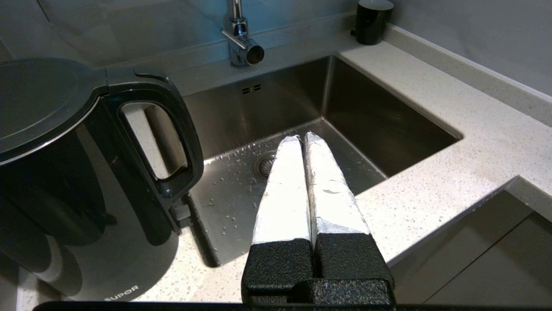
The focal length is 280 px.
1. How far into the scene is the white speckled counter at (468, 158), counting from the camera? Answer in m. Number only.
0.477
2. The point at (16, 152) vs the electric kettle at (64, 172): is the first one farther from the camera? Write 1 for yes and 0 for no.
0
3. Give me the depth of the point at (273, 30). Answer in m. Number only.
0.730
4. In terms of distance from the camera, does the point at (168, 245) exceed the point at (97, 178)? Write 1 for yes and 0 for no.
1
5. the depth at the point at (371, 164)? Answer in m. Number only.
0.764
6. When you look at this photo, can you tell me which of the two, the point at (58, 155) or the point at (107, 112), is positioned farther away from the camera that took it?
point at (107, 112)
